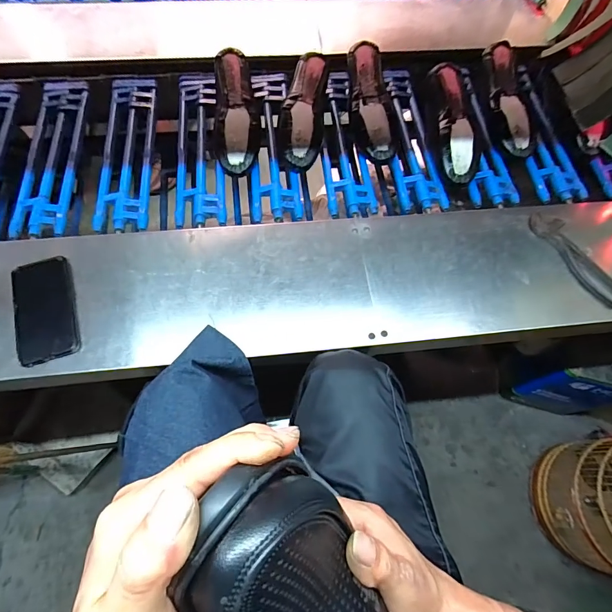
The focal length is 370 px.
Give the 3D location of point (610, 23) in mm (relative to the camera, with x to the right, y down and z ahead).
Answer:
(614, -569, 739)

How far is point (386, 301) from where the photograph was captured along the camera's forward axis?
0.580 meters

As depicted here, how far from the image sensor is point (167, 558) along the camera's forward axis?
14.3 cm

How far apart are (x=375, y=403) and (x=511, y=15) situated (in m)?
1.286

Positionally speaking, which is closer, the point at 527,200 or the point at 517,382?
the point at 527,200

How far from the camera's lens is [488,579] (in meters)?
1.124

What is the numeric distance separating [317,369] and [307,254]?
20.7 cm

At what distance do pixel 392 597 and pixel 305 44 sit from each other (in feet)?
3.331

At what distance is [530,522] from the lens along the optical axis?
46.15 inches

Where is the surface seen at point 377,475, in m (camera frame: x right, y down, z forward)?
(0.085, 0.200, 0.434)

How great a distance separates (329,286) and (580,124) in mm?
657

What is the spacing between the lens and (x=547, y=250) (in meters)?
0.632

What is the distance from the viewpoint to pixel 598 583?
3.573ft

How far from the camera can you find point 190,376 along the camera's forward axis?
1.613 ft

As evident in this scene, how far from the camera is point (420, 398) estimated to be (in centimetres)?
144.7

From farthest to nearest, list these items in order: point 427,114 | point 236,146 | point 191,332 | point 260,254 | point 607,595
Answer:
point 607,595 → point 427,114 → point 236,146 → point 260,254 → point 191,332

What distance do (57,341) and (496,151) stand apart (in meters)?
0.902

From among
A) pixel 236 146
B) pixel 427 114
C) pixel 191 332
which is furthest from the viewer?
pixel 427 114

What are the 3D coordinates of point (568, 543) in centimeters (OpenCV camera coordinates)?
(76.5, 69.2, 106.9)

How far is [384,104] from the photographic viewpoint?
73.5 cm

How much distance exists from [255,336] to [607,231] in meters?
0.851

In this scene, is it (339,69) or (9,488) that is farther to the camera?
(9,488)

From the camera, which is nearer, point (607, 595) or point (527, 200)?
point (527, 200)
